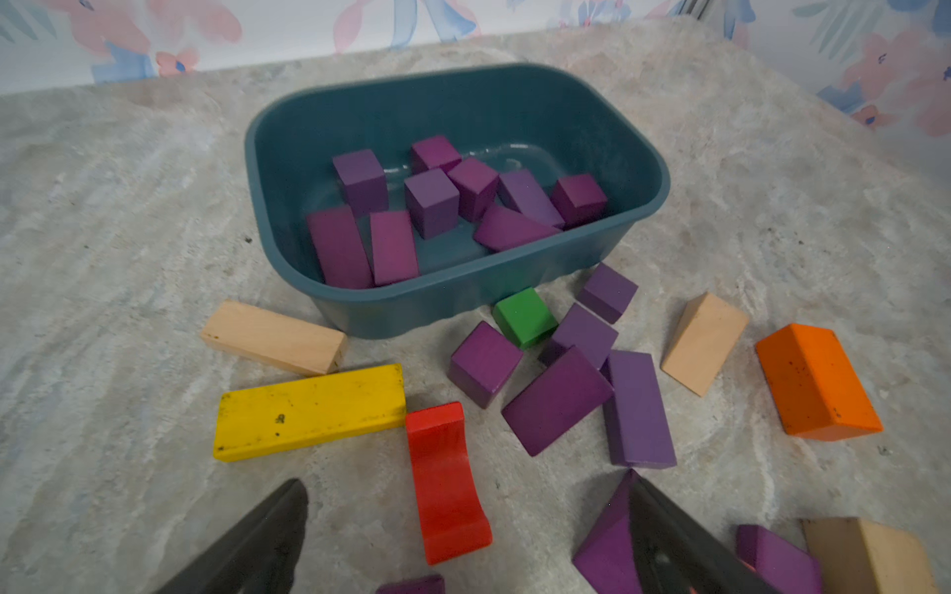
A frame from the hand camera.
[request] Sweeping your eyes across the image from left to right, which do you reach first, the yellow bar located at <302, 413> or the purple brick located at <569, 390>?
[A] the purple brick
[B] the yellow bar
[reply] B
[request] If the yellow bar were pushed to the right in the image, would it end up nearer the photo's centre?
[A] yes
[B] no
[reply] A
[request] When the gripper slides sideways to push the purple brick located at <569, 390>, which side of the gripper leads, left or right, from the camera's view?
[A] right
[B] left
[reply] A
